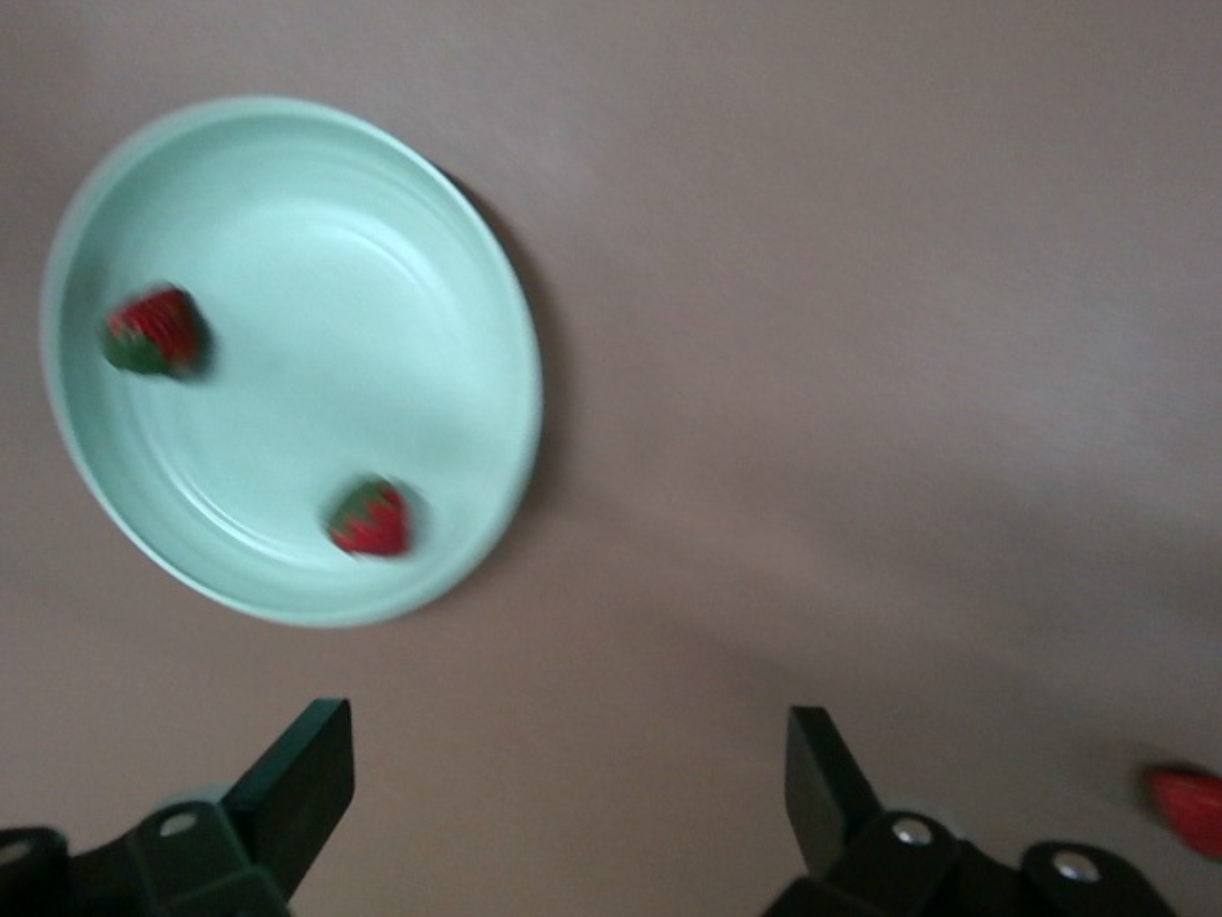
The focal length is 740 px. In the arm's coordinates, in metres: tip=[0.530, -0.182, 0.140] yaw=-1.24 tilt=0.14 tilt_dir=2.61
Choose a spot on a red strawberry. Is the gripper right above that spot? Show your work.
Red strawberry: at (367, 524)
Going straight down, the gripper lands at: (630, 553)
Gap right in the picture ≈ -0.099 m
Gap up in the picture ≈ 0.018 m
Picture right, in the arm's axes = (cos(yaw), sin(yaw)) = (cos(-1.24), sin(-1.24)) = (0.325, -0.946)
Picture up, in the arm's axes = (-sin(yaw), cos(yaw)) = (0.946, 0.325)
Move = gap right × picture right + gap up × picture up = -0.099 × (0.325, -0.946) + 0.018 × (0.946, 0.325) = (-0.015, 0.100) m
Target = tip + move = (0.530, -0.182) + (-0.015, 0.100) = (0.515, -0.082) m
Length of the move = √((-0.015)² + 0.100²) = 0.101 m
Lined up (within 0.02 m)? 0.101 ≥ 0.02, so no
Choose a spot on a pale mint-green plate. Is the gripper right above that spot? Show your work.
Pale mint-green plate: at (363, 306)
Going straight down, the gripper lands at: (630, 553)
Gap right in the picture ≈ -0.105 m
Gap up in the picture ≈ 0.102 m
Picture right, in the arm's axes = (cos(yaw), sin(yaw)) = (cos(-1.24), sin(-1.24)) = (0.325, -0.946)
Picture up, in the arm's axes = (-sin(yaw), cos(yaw)) = (0.946, 0.325)
Move = gap right × picture right + gap up × picture up = -0.105 × (0.325, -0.946) + 0.102 × (0.946, 0.325) = (0.062, 0.132) m
Target = tip + move = (0.530, -0.182) + (0.062, 0.132) = (0.592, -0.050) m
Length of the move = √(0.062² + 0.132²) = 0.146 m
Lined up (within 0.02 m)? 0.146 ≥ 0.02, so no
